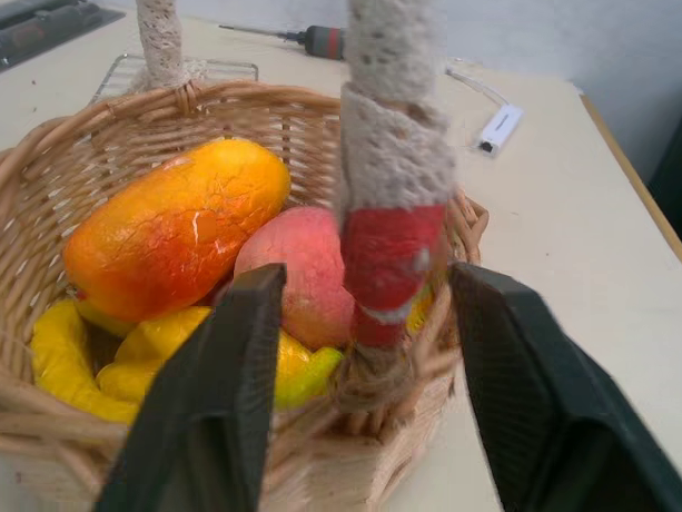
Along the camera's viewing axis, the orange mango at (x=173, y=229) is 18.6 centimeters out.
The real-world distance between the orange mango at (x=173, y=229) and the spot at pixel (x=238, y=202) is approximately 3.4 centimeters.
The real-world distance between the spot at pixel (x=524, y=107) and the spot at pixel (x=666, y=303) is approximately 31.9 centimeters.
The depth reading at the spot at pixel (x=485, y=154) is 43.4 centimeters.
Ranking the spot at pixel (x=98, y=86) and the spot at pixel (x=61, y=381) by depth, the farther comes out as the spot at pixel (x=98, y=86).
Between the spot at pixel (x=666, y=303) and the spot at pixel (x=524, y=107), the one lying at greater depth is the spot at pixel (x=524, y=107).
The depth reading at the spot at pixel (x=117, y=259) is 17.6 centimeters.
